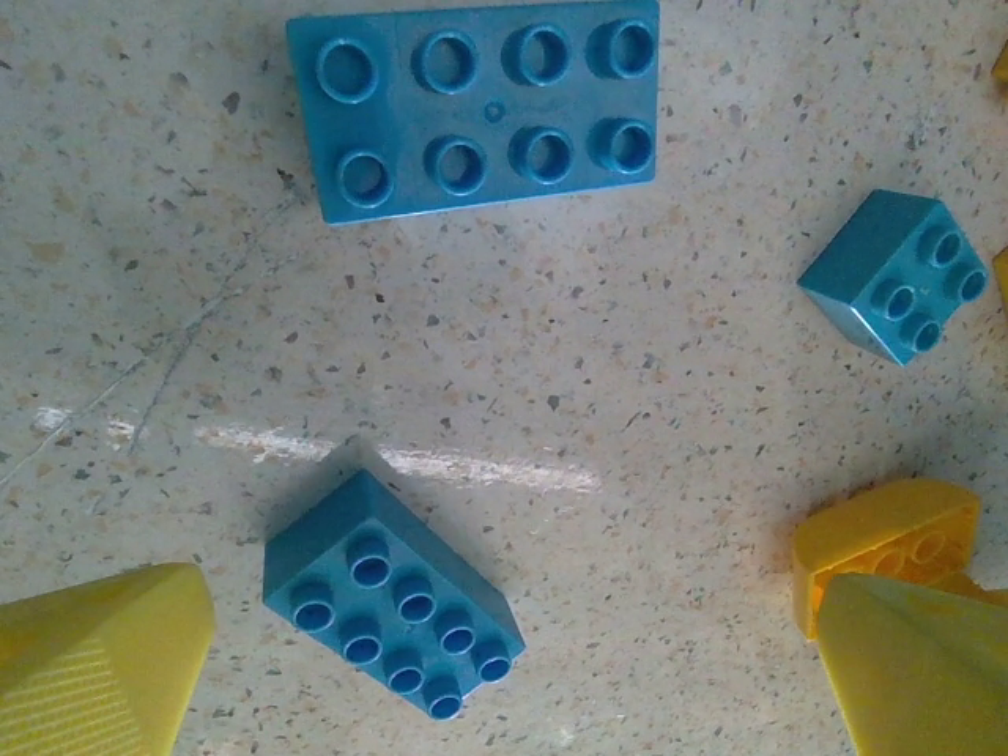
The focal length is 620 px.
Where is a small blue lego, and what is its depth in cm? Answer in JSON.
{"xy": [903, 276], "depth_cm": 14.8}
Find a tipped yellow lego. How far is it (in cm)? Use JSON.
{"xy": [890, 542], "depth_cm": 19.1}
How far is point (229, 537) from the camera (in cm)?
14.4
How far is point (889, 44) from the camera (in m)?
0.144
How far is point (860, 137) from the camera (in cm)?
15.2
